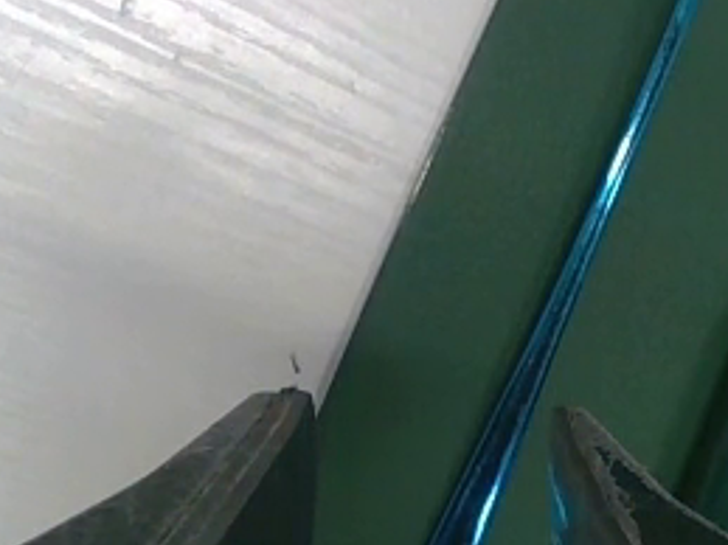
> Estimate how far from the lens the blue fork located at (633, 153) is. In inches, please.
~8.4 inches
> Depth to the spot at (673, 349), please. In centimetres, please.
~22.4 centimetres
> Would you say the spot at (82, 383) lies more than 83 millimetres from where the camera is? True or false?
true
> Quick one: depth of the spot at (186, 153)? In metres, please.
~0.201 metres
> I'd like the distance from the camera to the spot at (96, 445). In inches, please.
~8.0 inches
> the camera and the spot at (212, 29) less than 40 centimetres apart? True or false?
true
